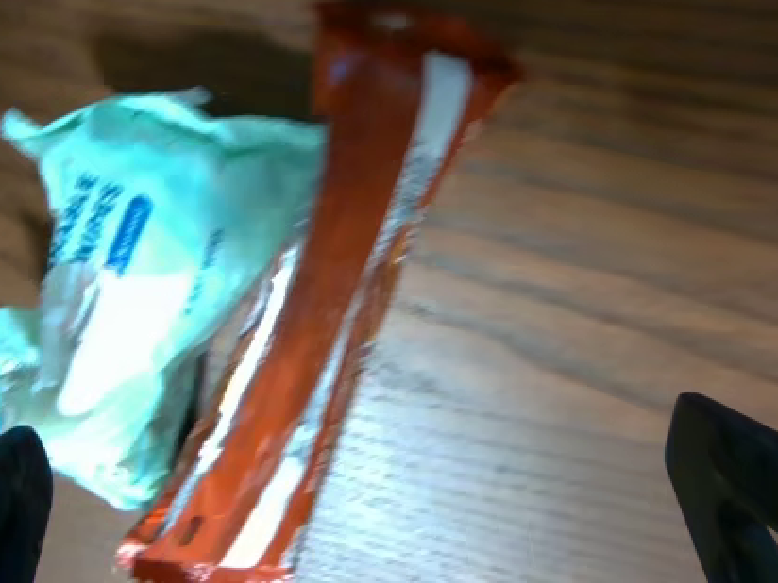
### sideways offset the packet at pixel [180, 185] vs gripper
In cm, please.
3.5 cm left

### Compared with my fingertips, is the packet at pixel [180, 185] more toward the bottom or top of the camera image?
top

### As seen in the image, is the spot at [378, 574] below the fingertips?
yep

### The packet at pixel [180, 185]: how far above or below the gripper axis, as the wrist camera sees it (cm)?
2.7 cm up

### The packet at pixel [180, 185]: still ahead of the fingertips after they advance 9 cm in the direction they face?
nope

